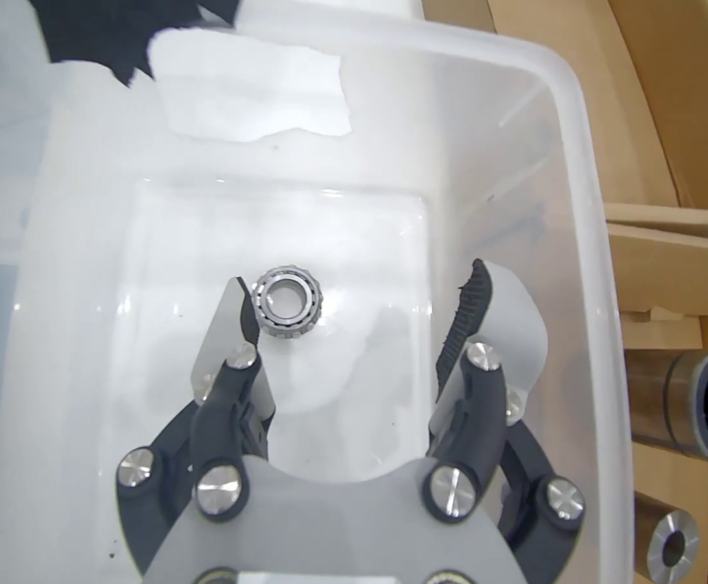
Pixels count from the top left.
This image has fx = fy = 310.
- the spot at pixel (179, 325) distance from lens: 0.158 meters.
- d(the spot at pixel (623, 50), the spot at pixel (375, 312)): 0.323 meters.
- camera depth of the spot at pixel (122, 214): 0.161 meters.
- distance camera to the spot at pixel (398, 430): 0.169 meters.
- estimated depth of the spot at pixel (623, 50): 0.241 meters.
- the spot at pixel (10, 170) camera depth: 0.135 meters.
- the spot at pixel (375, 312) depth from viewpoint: 0.176 meters.
